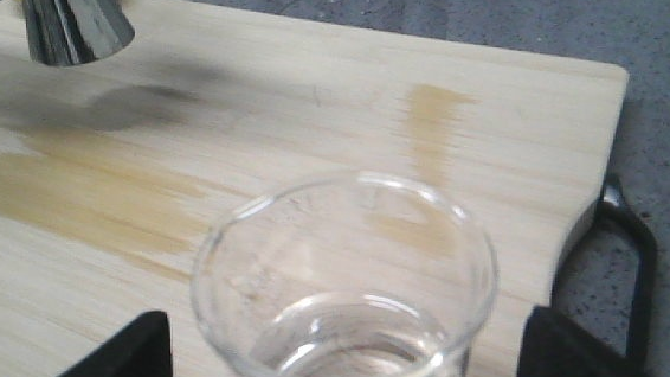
If someone looks at a mirrored copy of this photo, which side, right or left, should they search for the wooden board @ (107,163)?
right
Is less or more of the wooden board @ (107,163) found on the photo's left half than on its right half?
more
